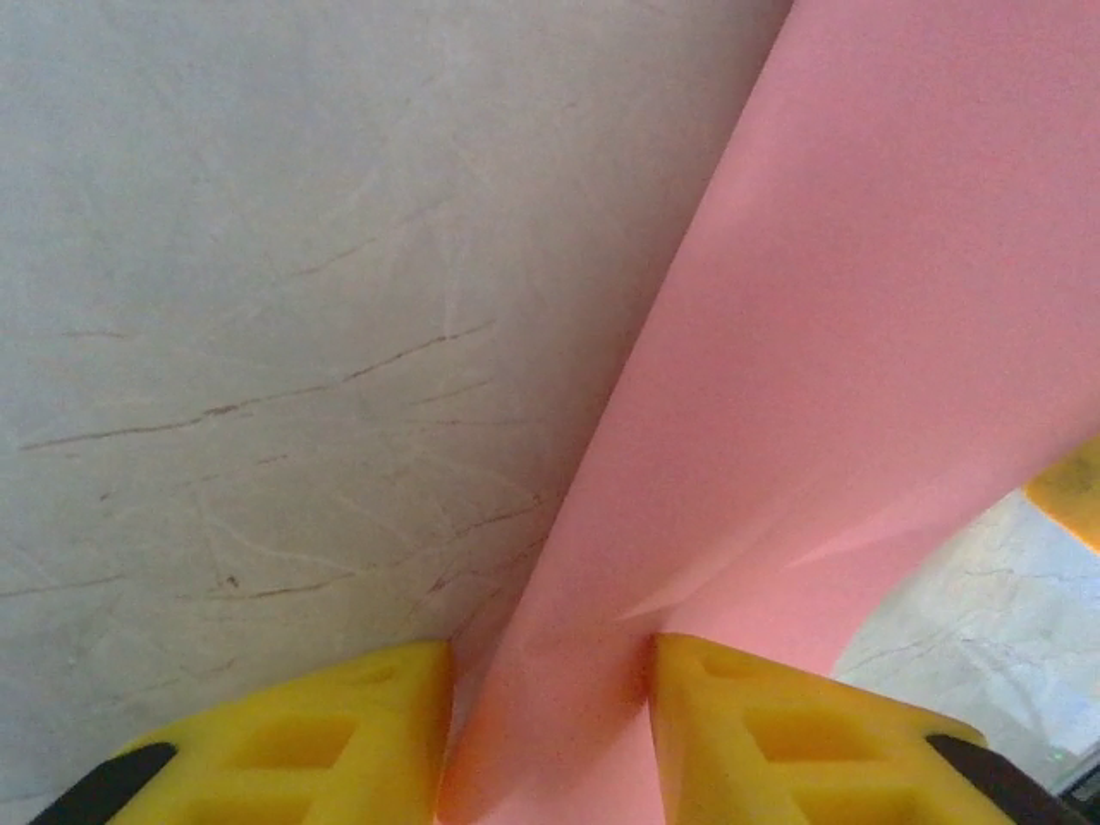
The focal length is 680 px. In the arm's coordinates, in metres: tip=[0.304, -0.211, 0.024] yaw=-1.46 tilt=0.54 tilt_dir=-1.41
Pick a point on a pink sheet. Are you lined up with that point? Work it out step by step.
Pink sheet: at (865, 356)
Where the gripper would land: (543, 666)
Gap right in the picture: about 0.060 m
Gap up in the picture: about 0.034 m
Picture right, in the arm's axes = (cos(yaw), sin(yaw)) = (cos(-1.46), sin(-1.46)) = (0.111, -0.994)
Picture up, in the arm's axes = (-sin(yaw), cos(yaw)) = (0.994, 0.111)
Move = gap right * picture right + gap up * picture up = 0.060 * (0.111, -0.994) + 0.034 * (0.994, 0.111) = (0.040, -0.056) m
Target = tip + move = (0.304, -0.211) + (0.040, -0.056) = (0.344, -0.267) m
Length of the move = sqrt(0.040^2 + (-0.056)^2) = 0.069 m
Lined up (within 0.02 m)? 0.069 >= 0.02, so no
